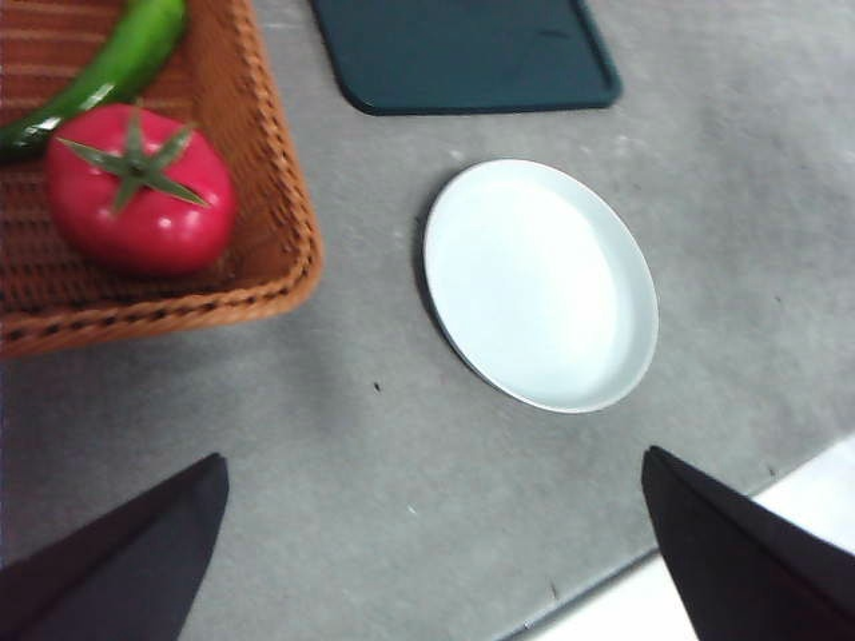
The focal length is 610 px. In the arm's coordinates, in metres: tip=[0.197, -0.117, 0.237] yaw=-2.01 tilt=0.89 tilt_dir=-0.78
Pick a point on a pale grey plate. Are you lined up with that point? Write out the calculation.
Pale grey plate: pixel (543, 282)
Spot straight below the gripper: (276, 562)
Offset right in the image ≈ 0.166 m
Offset up in the image ≈ 0.192 m
Image right, in the arm's axes = (cos(yaw), sin(yaw)) = (cos(-2.01), sin(-2.01)) = (-0.425, -0.905)
Image up, in the arm's axes = (-sin(yaw), cos(yaw)) = (0.905, -0.425)
Move = offset right × image right + offset up × image up = 0.166 × (-0.425, -0.905) + 0.192 × (0.905, -0.425) = (0.103, -0.232) m
Target = tip + move = (0.197, -0.117) + (0.103, -0.232) = (0.300, -0.349) m
Distance to move = √(0.103² + (-0.232)²) = 0.254 m
Lined up (within 0.02 m)? 0.254 ≥ 0.02, so no
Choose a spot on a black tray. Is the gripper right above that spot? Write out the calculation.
Black tray: pixel (460, 54)
Spot straight below the gripper: (276, 562)
Offset right in the image ≈ 0.097 m
Offset up in the image ≈ 0.375 m
Image right, in the arm's axes = (cos(yaw), sin(yaw)) = (cos(-2.01), sin(-2.01)) = (-0.425, -0.905)
Image up, in the arm's axes = (-sin(yaw), cos(yaw)) = (0.905, -0.425)
Move = offset right × image right + offset up × image up = 0.097 × (-0.425, -0.905) + 0.375 × (0.905, -0.425) = (0.298, -0.247) m
Target = tip + move = (0.197, -0.117) + (0.298, -0.247) = (0.495, -0.364) m
Distance to move = √(0.298² + (-0.247)²) = 0.387 m
Lined up (within 0.02 m)? 0.387 ≥ 0.02, so no
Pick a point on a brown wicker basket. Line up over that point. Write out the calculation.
Brown wicker basket: pixel (273, 254)
Spot straight below the gripper: (276, 562)
Offset right in the image ≈ -0.026 m
Offset up in the image ≈ 0.145 m
Image right, in the arm's axes = (cos(yaw), sin(yaw)) = (cos(-2.01), sin(-2.01)) = (-0.425, -0.905)
Image up, in the arm's axes = (-sin(yaw), cos(yaw)) = (0.905, -0.425)
Move = offset right × image right + offset up × image up = -0.026 × (-0.425, -0.905) + 0.145 × (0.905, -0.425) = (0.142, -0.038) m
Target = tip + move = (0.197, -0.117) + (0.142, -0.038) = (0.339, -0.155) m
Distance to move = √(0.142² + (-0.038)²) = 0.147 m
Lined up before moving (within 0.02 m)? 0.147 ≥ 0.02, so no
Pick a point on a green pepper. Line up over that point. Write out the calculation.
Green pepper: pixel (100, 72)
Spot straight below the gripper: (276, 562)
Offset right in the image ≈ -0.124 m
Offset up in the image ≈ 0.229 m
Image right, in the arm's axes = (cos(yaw), sin(yaw)) = (cos(-2.01), sin(-2.01)) = (-0.425, -0.905)
Image up, in the arm's axes = (-sin(yaw), cos(yaw)) = (0.905, -0.425)
Move = offset right × image right + offset up × image up = -0.124 × (-0.425, -0.905) + 0.229 × (0.905, -0.425) = (0.260, 0.015) m
Target = tip + move = (0.197, -0.117) + (0.260, 0.015) = (0.457, -0.102) m
Distance to move = √(0.260² + 0.015²) = 0.260 m
Lined up before moving (within 0.02 m)? 0.260 ≥ 0.02, so no
